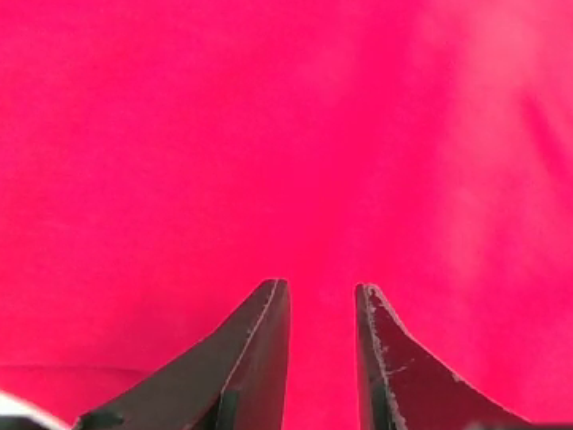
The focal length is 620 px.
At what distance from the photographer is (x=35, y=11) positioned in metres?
0.192

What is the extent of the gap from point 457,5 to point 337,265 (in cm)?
10.6

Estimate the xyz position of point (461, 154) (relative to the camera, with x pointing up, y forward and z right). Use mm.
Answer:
(23, 226, 65)

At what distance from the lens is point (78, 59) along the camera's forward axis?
0.195 meters

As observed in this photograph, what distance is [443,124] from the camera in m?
0.224

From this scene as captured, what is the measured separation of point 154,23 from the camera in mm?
200

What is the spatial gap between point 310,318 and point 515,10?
0.459ft

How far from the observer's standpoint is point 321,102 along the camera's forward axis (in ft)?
0.703

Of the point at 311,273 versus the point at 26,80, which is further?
the point at 311,273

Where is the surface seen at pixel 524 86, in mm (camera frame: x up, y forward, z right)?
(50, 230, 92)

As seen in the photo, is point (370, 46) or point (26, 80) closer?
point (26, 80)

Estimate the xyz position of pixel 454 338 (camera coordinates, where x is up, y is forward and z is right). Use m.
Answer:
(-0.047, 0.229, 0.063)

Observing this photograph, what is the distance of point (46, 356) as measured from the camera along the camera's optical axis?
0.660 ft

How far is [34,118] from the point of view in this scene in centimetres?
19.4

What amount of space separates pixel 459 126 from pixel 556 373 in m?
0.107

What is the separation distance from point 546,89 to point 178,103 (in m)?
0.140

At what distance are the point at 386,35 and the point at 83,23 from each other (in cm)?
10.1

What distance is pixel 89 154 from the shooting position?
19.8 centimetres

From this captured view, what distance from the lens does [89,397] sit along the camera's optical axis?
0.671ft

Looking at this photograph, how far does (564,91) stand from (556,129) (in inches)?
0.62
